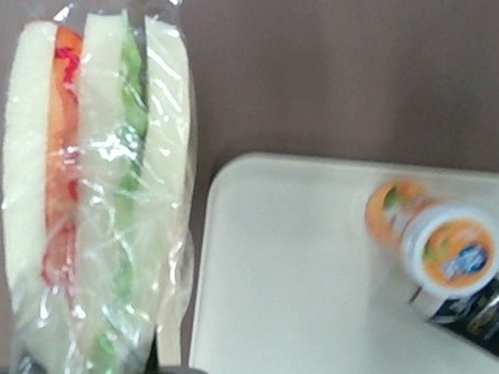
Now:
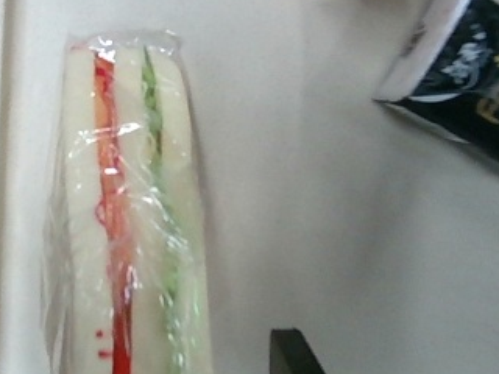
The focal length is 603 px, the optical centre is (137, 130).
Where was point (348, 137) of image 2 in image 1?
[393, 325]
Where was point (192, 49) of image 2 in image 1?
[306, 278]
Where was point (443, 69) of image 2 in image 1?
[450, 305]
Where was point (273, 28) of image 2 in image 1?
[353, 266]
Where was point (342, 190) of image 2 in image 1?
[388, 354]
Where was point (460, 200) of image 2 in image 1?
[455, 358]
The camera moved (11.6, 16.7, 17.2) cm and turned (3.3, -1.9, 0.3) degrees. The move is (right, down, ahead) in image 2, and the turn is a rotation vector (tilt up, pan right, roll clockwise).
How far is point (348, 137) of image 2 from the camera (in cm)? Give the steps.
In image 1: (393, 325)
Lens distortion: small
With the camera's turn undone = (393, 325) rotated by (-3.3, 1.9, -0.3) degrees = (424, 366)
Shift in y = 366 - 137 = 229 px
Pixels from centre = 366 - 130 = 236 px
Depth = (focal length * move down - pixels from centre * move ahead) / shift = (603 * 16.7 - 236 * 17.2) / 229 = (10070.1 - 4059.2) / 229 = 6010.9 / 229 = 26.2 cm
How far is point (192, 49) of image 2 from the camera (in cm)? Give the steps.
In image 1: (306, 278)
Lens distortion: small
With the camera's turn undone = (306, 278) rotated by (-3.3, 1.9, -0.3) degrees = (332, 316)
Shift in y = 316 - 49 = 267 px
Pixels from centre = 316 - 130 = 186 px
Depth = (focal length * move down - pixels from centre * move ahead) / shift = (603 * 16.7 - 186 * 17.2) / 267 = (10070.1 - 3199.2) / 267 = 6870.9 / 267 = 25.7 cm
